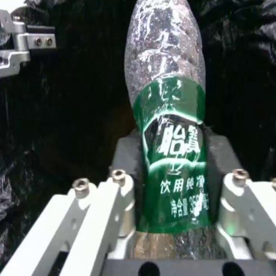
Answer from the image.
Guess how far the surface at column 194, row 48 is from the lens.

The surface at column 194, row 48 sits about 119 mm away.

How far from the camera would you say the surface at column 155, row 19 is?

About 120 mm from the camera.

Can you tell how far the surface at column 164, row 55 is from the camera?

I'd say 113 mm.

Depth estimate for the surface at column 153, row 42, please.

I'd say 117 mm.

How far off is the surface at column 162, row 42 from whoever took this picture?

The camera is 116 mm from the surface at column 162, row 42.

